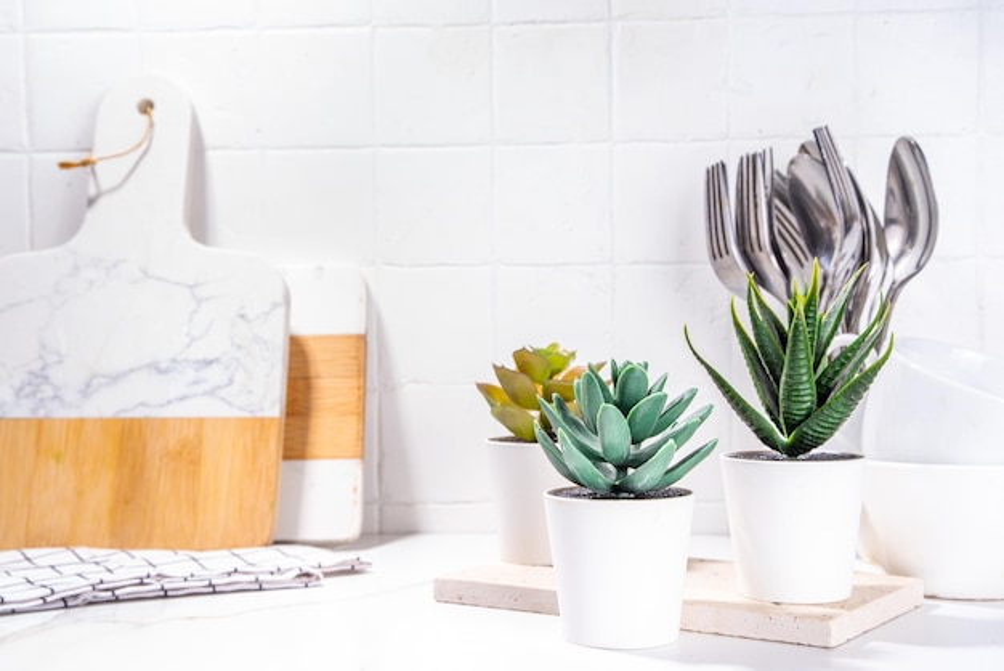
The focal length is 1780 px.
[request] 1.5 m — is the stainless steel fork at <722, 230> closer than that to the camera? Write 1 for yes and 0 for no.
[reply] 1
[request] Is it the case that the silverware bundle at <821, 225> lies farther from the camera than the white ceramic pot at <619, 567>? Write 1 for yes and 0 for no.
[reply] 1
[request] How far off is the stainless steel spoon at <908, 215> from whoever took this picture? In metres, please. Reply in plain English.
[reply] Looks like 1.189 m.
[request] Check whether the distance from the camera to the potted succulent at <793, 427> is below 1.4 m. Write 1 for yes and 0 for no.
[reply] 1
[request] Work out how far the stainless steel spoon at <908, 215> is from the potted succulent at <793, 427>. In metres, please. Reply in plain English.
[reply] Just about 0.299 m.
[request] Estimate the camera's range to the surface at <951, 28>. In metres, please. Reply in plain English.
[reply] Estimated at 1.229 m.
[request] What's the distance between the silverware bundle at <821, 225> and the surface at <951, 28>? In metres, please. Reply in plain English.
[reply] 0.180 m
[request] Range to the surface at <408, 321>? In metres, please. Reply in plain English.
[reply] Maybe 1.252 m.
